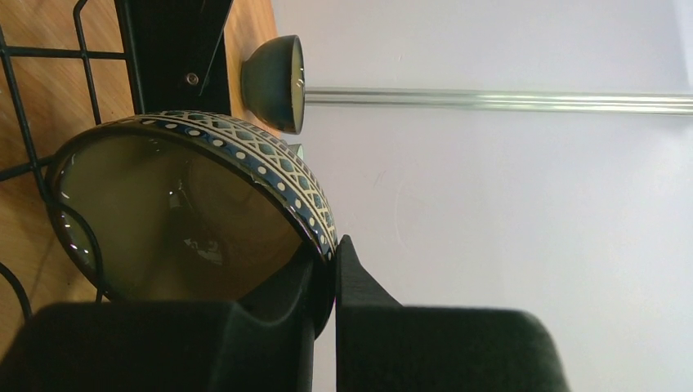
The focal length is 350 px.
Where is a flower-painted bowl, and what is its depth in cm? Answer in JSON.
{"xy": [194, 192], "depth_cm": 15.4}
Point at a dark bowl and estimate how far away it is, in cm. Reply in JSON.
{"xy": [273, 87], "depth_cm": 40.4}
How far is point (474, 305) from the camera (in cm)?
60.7
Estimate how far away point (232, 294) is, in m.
0.158
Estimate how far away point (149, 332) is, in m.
0.032
